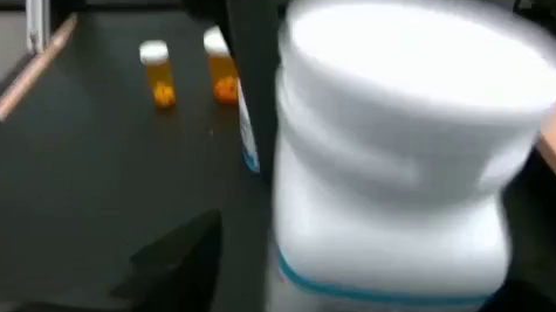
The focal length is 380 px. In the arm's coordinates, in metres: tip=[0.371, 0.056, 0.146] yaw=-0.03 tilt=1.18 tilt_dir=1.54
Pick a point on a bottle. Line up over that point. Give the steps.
Bottle: at (396, 180)
Going straight down, the gripper lands: below the image
Error right in the image ≈ 0.006 m
Error up in the image ≈ -0.029 m (measured parallel to the ground, though from here the point appears above the landing spot)
Image right, in the arm's axes = (cos(yaw), sin(yaw)) = (cos(-0.03), sin(-0.03)) = (1.000, -0.030)
Image up, in the arm's axes = (-sin(yaw), cos(yaw)) = (0.030, 1.000)
Move = error right × image right + error up × image up = 0.006 × (1.000, -0.030) + (-0.029) × (0.030, 1.000) = (0.005, -0.029) m
Goal = tip + move = (0.371, 0.056) + (0.005, -0.029) = (0.376, 0.027) m
Distance to move = √(0.005² + (-0.029)²) = 0.029 m
Already lined up (within 0.02 m)? 0.029 ≥ 0.02, so no
